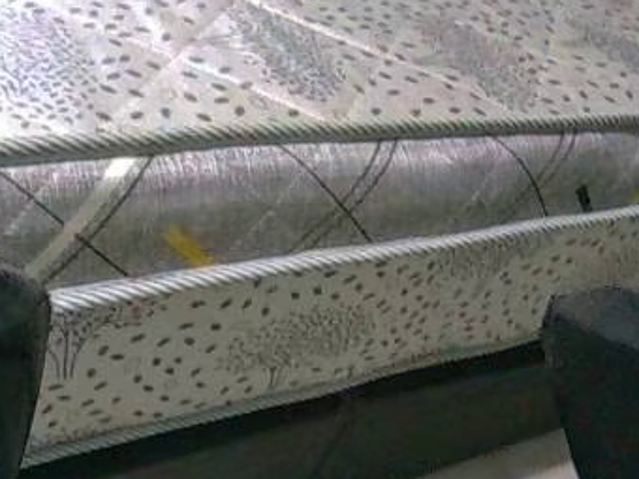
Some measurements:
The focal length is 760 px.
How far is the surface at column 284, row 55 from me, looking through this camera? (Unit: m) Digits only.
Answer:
0.47
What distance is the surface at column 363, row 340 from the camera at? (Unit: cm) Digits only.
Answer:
51
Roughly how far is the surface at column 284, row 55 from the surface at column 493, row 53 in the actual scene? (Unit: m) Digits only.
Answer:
0.17
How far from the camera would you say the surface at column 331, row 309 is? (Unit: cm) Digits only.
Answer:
46
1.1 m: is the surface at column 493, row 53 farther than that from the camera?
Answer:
no
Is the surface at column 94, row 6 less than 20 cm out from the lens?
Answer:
no
